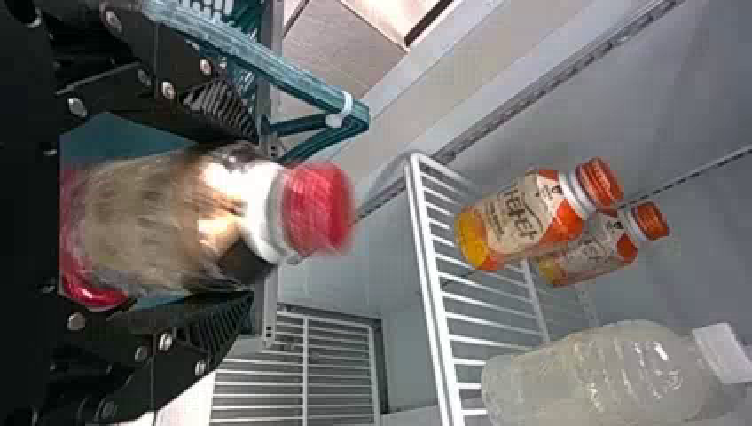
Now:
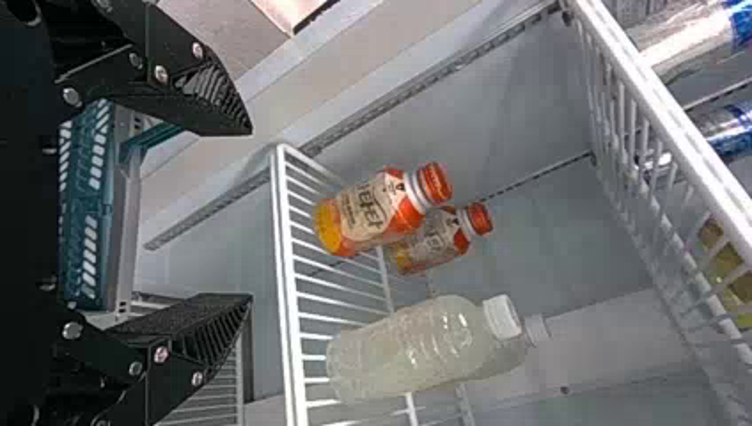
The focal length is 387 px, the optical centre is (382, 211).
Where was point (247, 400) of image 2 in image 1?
[383, 410]
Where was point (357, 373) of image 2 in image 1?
[522, 409]
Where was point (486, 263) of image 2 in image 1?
[655, 272]
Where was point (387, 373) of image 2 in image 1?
[562, 413]
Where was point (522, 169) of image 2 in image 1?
[701, 155]
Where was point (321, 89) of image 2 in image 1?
[456, 90]
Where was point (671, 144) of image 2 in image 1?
out of view
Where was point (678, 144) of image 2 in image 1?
out of view
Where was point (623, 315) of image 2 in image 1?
out of view
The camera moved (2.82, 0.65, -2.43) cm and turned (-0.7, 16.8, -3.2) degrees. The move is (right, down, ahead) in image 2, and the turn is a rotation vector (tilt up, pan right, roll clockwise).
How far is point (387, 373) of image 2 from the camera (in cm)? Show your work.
In image 1: (562, 413)
Lens distortion: small
Corrected for the turn = (562, 413) rotated by (0.7, -16.8, 3.2) degrees = (427, 397)
Shift in x = 427 - 387 = 40 px
Pixels from centre = 427 - 382 = 45 px
Depth = (focal length * move right - pixels from centre * move ahead) / shift = (387 * 2.82 - 45 * (-2.43)) / 40 = (1091.34 - (-109.35)) / 40 = 1200.69 / 40 = 30.0 cm
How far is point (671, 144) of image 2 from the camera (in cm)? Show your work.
In image 1: out of view, so can't triangulate
Estimated depth ≈ 20.3 cm
